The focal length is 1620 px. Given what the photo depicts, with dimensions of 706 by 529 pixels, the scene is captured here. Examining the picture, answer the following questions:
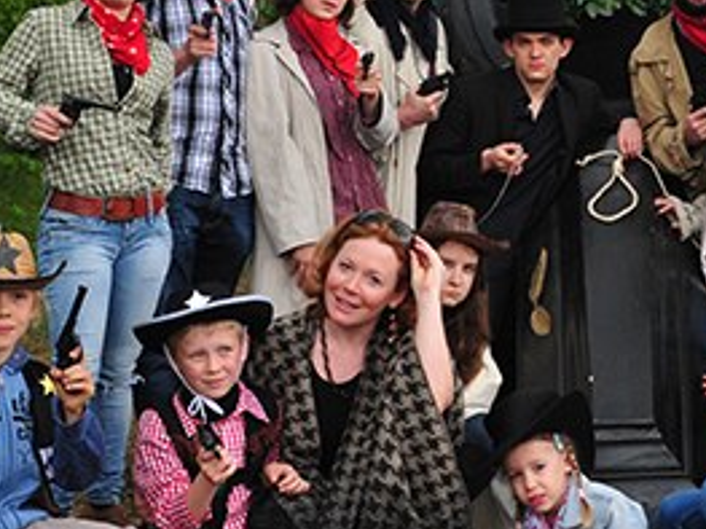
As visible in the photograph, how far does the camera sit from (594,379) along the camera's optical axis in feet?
16.5

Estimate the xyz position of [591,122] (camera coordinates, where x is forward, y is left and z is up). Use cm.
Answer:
(518, -77, 46)

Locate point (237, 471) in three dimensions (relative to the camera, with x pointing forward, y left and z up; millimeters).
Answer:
(3912, 262, -479)

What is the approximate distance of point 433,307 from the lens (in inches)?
157

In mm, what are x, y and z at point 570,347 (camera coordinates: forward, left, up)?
(5165, -692, -267)

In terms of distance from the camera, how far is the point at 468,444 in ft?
13.9

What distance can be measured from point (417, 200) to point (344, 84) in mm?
534

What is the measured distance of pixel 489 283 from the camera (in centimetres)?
505

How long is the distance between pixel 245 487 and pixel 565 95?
5.97 ft

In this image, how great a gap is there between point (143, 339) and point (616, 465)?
1.75m

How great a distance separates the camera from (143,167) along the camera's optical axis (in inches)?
186

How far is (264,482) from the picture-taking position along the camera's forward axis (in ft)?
13.0

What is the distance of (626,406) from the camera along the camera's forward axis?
5016mm

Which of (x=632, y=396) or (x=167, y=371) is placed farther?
(x=632, y=396)

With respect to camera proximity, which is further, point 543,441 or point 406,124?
point 406,124

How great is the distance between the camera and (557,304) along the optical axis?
524 cm

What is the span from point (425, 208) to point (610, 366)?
2.60 feet

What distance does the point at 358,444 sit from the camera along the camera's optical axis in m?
3.93

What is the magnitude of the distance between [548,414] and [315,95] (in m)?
1.45

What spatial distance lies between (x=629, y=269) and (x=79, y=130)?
5.72 ft

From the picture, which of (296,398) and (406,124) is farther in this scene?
(406,124)
